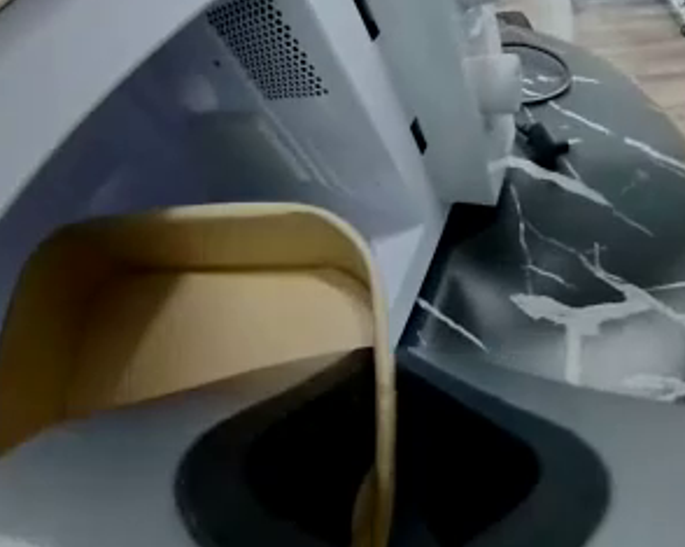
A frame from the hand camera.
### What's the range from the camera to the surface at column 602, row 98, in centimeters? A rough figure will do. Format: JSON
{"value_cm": 24}

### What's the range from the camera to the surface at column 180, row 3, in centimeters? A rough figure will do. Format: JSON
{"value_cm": 7}

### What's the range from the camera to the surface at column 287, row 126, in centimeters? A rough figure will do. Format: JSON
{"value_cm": 18}

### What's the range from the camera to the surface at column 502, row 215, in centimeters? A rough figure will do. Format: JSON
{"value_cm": 25}

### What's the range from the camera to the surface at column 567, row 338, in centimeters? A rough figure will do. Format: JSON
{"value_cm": 20}

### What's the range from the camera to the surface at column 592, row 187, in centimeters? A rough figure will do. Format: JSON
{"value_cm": 22}

